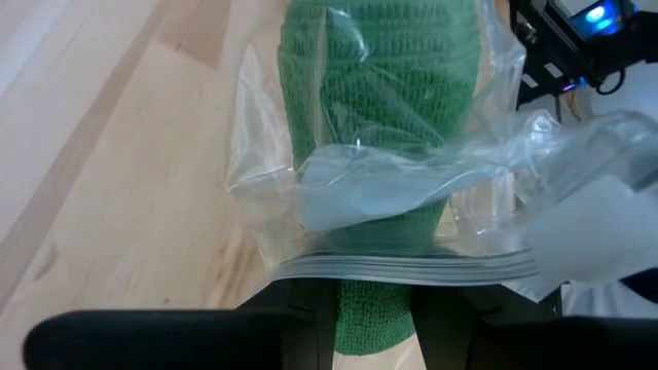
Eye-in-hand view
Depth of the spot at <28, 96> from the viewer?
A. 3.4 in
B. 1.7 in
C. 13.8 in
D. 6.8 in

D

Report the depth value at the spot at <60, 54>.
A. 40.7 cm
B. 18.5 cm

B

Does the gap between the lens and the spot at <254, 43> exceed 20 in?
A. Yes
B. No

B

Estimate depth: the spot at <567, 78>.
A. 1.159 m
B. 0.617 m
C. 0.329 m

B

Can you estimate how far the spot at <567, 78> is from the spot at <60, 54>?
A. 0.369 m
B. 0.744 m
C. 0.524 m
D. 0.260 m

B

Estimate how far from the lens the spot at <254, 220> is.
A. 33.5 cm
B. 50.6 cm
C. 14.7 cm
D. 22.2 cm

D

